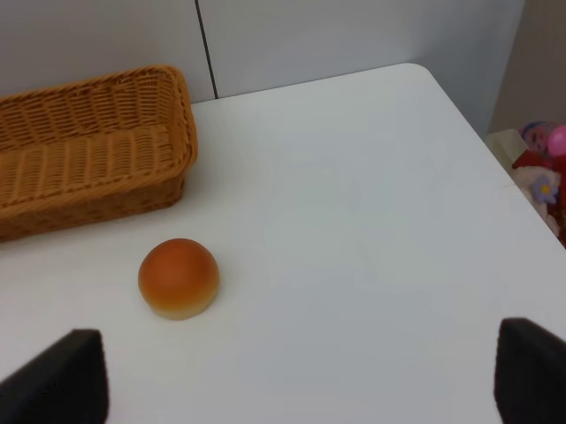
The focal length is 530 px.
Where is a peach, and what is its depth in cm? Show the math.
Location: (179, 277)
Endpoints: (143, 297), (215, 261)
Apparent size = sqrt((215 - 143)^2 + (297 - 261)^2) = 80 px
Actual size: about 6.7 cm
Depth = focal length * actual size / apparent size = 530 * 6.7 / 80 = 44.4 cm
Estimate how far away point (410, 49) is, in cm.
72.8
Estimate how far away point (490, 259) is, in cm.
47.9
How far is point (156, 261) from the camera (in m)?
0.446
